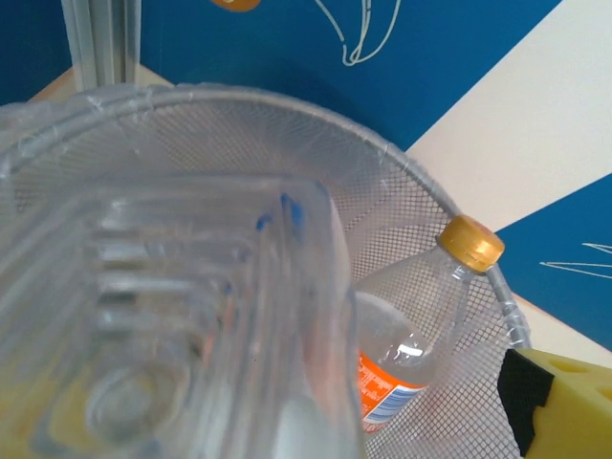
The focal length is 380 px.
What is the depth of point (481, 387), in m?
0.203
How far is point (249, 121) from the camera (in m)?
0.208
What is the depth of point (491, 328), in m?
0.206
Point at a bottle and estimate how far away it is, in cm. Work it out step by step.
Position in the image: (411, 303)
Opposite edges: (361, 401), (454, 217)
Apparent size = √((454 − 361)² + (401 − 217)²) = 206 px
Physical size ≈ 11.3 cm
Depth = focal length × physical size ÷ apparent size = 380 × 11.3 ÷ 206 = 20.8 cm
